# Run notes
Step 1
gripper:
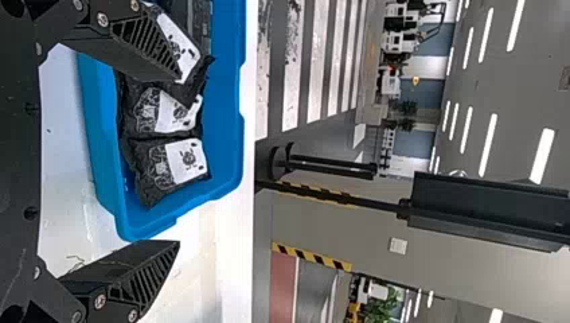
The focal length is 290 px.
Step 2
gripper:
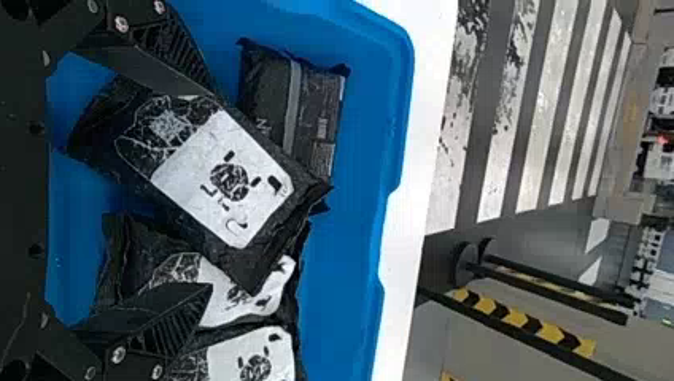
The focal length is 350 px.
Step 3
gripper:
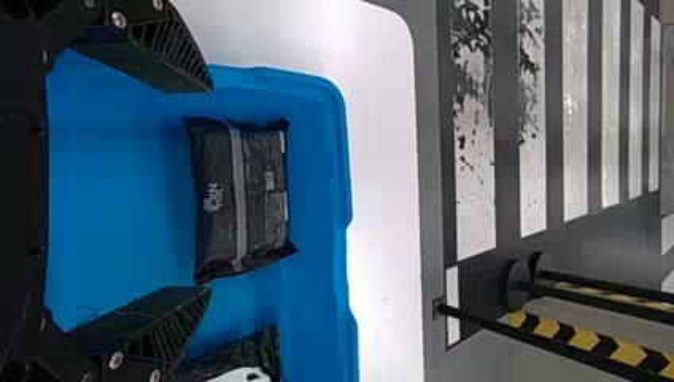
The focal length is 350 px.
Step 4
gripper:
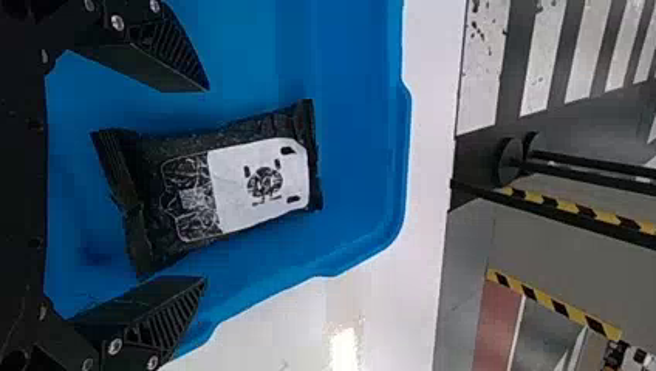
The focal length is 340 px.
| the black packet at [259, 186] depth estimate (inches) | 8.5 |
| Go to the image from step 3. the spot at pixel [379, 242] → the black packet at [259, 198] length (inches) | 7.4 |
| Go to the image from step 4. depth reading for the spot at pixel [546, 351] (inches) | 173.8 |
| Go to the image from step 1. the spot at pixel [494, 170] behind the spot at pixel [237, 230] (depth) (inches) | 170.1 |
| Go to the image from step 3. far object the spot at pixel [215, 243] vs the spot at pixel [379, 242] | spot at pixel [379, 242] |
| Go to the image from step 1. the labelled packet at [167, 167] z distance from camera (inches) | 15.1 |
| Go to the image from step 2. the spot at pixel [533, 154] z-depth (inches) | 116.0 |
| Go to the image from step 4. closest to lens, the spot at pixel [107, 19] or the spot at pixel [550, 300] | spot at pixel [107, 19] |
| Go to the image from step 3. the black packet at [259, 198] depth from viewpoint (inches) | 10.9 |
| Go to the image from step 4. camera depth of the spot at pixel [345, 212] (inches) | 10.9 |
